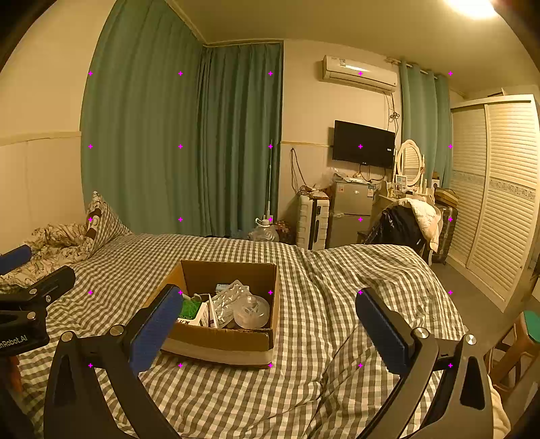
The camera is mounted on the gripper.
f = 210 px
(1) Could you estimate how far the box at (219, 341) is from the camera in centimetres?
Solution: 25.5 centimeters.
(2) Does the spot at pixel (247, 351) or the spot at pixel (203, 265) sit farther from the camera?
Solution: The spot at pixel (203, 265).
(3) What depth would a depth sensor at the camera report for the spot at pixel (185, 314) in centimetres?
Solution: 30.0 centimeters.
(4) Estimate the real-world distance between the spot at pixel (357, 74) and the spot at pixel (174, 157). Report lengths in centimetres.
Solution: 197.9 centimeters.
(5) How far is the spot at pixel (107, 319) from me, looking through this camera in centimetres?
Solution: 33.2 centimeters.
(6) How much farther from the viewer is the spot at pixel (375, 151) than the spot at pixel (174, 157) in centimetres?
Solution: 29.0 centimeters.
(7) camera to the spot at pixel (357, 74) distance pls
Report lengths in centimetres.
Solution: 157.7 centimeters.
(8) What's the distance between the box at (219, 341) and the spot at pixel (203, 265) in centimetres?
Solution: 19.4 centimeters.
